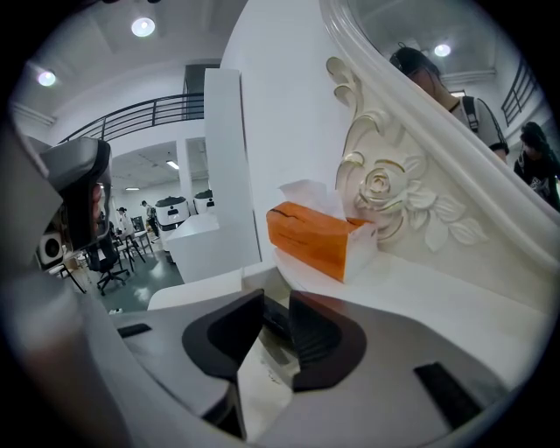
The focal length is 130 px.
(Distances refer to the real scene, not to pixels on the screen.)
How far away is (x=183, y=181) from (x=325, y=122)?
304.2 centimetres

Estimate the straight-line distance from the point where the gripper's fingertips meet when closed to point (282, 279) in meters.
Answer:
0.11

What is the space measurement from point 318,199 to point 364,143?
0.11 m

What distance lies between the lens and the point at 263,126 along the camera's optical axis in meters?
0.46

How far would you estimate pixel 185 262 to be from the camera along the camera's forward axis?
72.0cm

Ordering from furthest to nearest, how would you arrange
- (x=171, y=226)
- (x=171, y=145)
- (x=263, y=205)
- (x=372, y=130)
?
(x=171, y=145) > (x=171, y=226) > (x=263, y=205) > (x=372, y=130)

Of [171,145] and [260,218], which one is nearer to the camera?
[260,218]

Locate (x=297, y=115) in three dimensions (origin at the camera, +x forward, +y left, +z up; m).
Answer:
(0.267, -0.041, 0.259)

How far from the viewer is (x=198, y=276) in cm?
77.1

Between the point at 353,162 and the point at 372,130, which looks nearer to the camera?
the point at 372,130

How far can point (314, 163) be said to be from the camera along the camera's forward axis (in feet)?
0.87

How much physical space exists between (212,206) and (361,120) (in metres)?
2.24

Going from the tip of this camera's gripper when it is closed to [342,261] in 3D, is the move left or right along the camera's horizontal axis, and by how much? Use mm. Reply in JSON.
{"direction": "right", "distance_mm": 66}

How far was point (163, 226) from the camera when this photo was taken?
1.71 metres

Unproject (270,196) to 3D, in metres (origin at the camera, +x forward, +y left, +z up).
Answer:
(0.561, 0.045, 0.109)

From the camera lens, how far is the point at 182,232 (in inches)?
30.83

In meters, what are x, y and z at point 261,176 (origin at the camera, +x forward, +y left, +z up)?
(0.609, 0.096, 0.218)

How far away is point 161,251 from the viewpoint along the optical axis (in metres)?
2.31

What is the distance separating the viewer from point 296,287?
0.461 feet

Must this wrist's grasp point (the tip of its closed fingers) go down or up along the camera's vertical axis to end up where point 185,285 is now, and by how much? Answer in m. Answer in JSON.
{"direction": "down", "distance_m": 0.102}

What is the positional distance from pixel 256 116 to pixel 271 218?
0.56m

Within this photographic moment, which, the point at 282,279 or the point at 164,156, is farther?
the point at 164,156

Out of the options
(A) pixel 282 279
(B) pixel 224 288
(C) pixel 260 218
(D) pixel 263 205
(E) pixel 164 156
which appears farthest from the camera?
(E) pixel 164 156

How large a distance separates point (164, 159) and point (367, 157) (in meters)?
4.41

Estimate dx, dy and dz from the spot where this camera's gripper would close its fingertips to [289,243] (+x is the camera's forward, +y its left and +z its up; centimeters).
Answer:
(7.5, -1.8, 2.2)

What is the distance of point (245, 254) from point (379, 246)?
0.85 metres

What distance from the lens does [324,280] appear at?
0.13m
